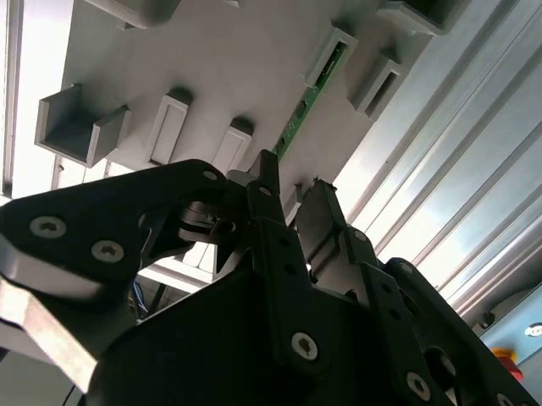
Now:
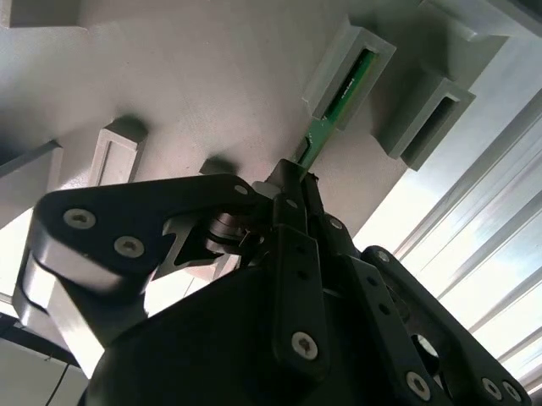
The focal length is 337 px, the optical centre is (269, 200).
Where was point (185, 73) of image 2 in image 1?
[220, 57]
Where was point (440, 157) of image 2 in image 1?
[396, 115]
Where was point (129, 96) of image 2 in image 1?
[181, 73]
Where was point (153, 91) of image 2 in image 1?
[198, 69]
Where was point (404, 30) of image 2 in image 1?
[366, 28]
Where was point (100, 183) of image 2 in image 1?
[158, 135]
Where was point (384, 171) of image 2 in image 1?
[357, 125]
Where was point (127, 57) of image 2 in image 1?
[181, 46]
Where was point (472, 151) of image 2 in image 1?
[417, 111]
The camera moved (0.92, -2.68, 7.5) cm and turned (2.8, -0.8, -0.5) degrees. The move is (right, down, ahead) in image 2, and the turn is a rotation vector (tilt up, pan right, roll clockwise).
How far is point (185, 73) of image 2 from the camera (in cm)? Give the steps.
Same point in image 1: (220, 57)
Lens distortion: small
With the camera's turn undone = (220, 57) rotated by (-2.8, 0.8, 0.5) degrees = (227, 76)
Shift in x = 227 - 185 = 42 px
Pixels from centre = 227 - 269 = -42 px
Depth = (focal length * move right - pixels from centre * move ahead) / shift = (337 * 0.92 - (-42) * 7.5) / 42 = (310.04 - (-315)) / 42 = 625.04 / 42 = 14.9 cm
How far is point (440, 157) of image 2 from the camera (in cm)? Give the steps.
Same point in image 1: (396, 115)
Lens distortion: small
With the camera's turn undone = (396, 115) rotated by (-2.8, 0.8, 0.5) degrees = (401, 133)
Shift in x = 401 - 440 = -39 px
Pixels from centre = 401 - 269 = 132 px
Depth = (focal length * move right - pixels from centre * move ahead) / shift = (337 * 0.92 - 132 * 7.5) / (-39) = (310.04 - 990) / (-39) = -679.96 / (-39) = 17.4 cm
